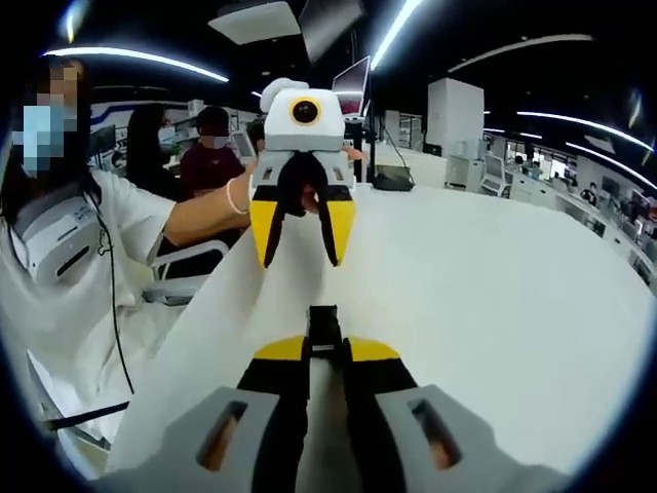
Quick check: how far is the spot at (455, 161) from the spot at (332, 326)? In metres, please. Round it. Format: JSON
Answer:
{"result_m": 4.84}
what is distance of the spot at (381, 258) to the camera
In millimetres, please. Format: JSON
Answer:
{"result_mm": 220}
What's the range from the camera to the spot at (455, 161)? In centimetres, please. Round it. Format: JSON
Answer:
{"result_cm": 374}
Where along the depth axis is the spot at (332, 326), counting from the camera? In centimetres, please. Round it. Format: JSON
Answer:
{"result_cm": 14}
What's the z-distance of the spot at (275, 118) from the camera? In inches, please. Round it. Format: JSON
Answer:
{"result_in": 7}
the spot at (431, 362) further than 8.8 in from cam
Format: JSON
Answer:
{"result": false}
